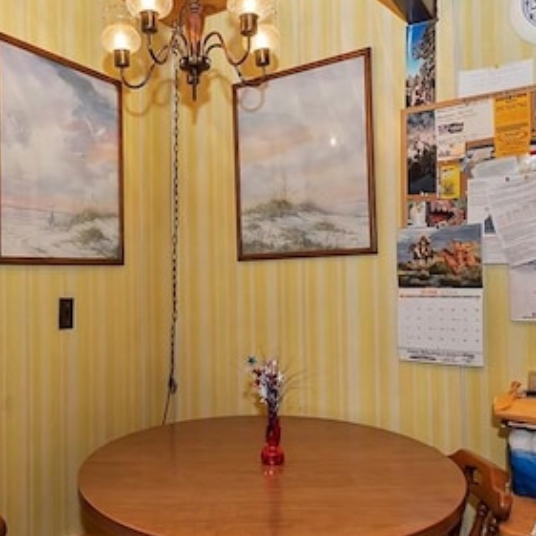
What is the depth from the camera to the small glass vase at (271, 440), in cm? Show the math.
Opposite edges: (272, 414), (272, 466)
Actual size across the line of sight ≈ 15.4 cm
Size in the image = 466 - 414 = 52 px
Focal length ≈ 550 px
Depth = focal length · actual size / size in the image = 550 · 15.4 / 52 = 162.9 cm
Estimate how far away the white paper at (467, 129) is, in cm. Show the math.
Opposite edges: (461, 102), (461, 158)
Actual size across the line of sight ≈ 19.1 cm
Size in the image = 158 - 102 = 56 px
Depth = focal length · actual size / size in the image = 550 · 19.1 / 56 = 187.6 cm
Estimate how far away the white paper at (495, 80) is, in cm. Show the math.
Opposite edges: (456, 85), (533, 72)
Actual size across the line of sight ≈ 26.2 cm
Size in the image = √((533 - 456)² + (85 - 72)²) = 78 px
Depth = focal length · actual size / size in the image = 550 · 26.2 / 78 = 184.7 cm
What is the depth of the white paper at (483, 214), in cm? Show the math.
Opposite edges: (486, 177), (487, 264)
Actual size across the line of sight ≈ 29.2 cm
Size in the image = √((487 - 486)² + (264 - 177)²) = 87 px
Depth = focal length · actual size / size in the image = 550 · 29.2 / 87 = 184.6 cm
